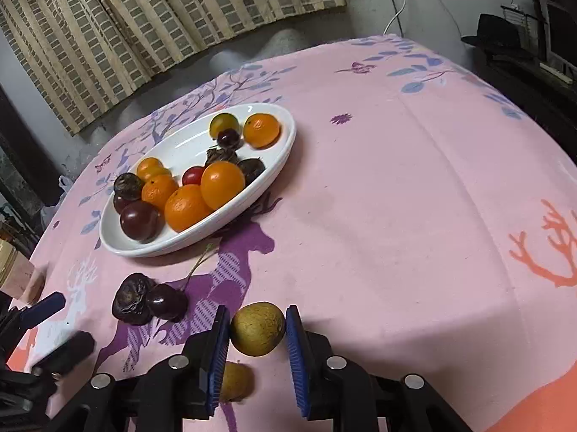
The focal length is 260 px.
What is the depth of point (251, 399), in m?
0.134
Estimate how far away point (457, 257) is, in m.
0.125
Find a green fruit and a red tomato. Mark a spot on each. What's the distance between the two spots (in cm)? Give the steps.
Green fruit: pixel (257, 326), depth ≈ 11.3 cm
Red tomato: pixel (194, 174), depth ≈ 25.5 cm
Difference in the image plane ≈ 12.9 cm
Depth difference = 25.5 - 11.3 = 14.2 cm
Distance = √(difference in the image plane² + depth difference²) = √(12.9² + 14.2²) = 19.2 cm
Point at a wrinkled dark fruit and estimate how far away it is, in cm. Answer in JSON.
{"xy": [128, 307], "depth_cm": 19.6}
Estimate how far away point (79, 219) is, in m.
0.418
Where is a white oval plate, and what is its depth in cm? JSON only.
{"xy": [182, 149], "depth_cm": 36.2}
